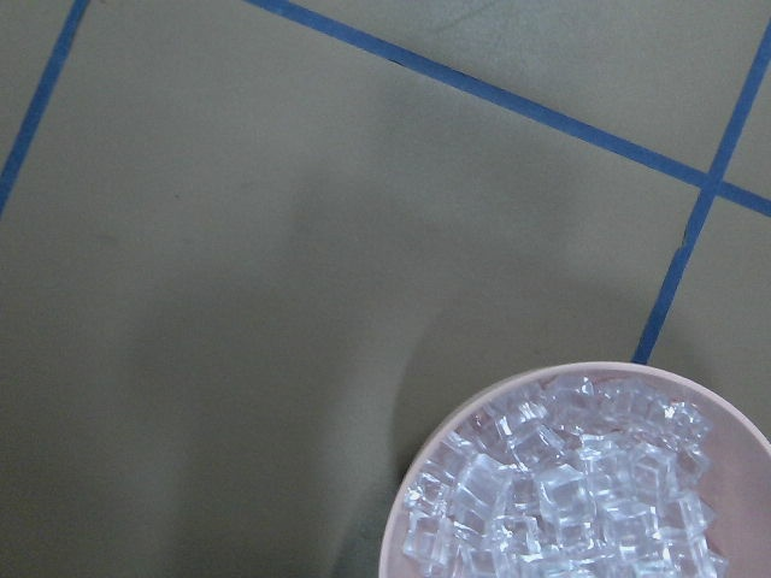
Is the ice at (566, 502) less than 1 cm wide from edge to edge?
no
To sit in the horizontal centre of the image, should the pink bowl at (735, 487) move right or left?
left
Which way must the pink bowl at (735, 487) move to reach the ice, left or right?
left
